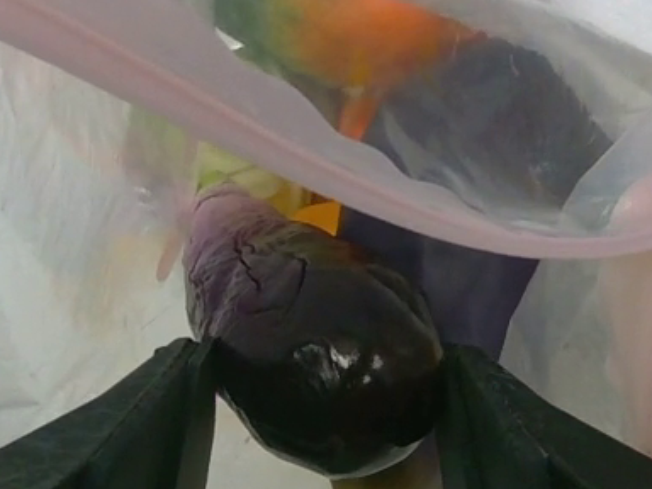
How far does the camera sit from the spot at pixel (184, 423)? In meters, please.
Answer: 0.115
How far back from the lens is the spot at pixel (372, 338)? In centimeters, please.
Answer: 12.7
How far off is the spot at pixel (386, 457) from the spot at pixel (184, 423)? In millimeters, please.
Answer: 38
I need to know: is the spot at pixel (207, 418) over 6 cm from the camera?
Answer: yes
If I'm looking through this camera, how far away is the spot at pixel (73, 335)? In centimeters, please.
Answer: 38.8
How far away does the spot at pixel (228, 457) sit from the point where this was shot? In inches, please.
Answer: 13.6
